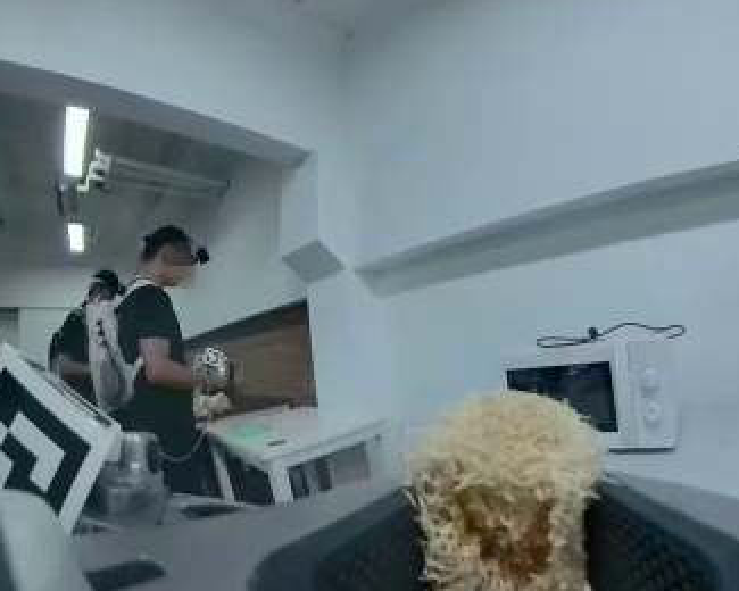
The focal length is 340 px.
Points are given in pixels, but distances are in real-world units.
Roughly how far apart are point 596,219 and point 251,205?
2692mm

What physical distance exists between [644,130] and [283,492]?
170.2cm

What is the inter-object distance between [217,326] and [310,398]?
153.2cm

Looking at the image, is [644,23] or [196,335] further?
[196,335]

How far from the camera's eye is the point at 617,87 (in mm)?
842

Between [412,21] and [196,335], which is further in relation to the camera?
[196,335]

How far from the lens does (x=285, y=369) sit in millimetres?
2650

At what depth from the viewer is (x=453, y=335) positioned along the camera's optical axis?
147.8 cm

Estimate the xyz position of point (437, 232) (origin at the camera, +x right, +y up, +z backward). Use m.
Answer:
(0.268, 0.258, -1.389)

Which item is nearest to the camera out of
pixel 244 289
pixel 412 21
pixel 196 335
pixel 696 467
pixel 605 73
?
pixel 696 467

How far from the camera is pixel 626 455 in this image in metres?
0.531

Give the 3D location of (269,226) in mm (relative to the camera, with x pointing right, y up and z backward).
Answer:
(-752, 504, -2679)

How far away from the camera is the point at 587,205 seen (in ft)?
3.252

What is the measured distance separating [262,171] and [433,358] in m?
2.187

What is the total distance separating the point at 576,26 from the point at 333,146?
1.323m

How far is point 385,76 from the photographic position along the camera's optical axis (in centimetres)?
173.9

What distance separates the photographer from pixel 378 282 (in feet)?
6.107

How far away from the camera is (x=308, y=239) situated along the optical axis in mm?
1801

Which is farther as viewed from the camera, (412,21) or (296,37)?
(296,37)

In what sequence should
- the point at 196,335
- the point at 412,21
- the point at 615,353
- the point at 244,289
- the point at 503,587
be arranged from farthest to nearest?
1. the point at 196,335
2. the point at 244,289
3. the point at 412,21
4. the point at 615,353
5. the point at 503,587

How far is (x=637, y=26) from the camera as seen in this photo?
774 millimetres

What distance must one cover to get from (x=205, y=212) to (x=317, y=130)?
2561 mm

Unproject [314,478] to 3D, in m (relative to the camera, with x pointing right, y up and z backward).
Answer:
(-0.376, -1.060, -1.995)
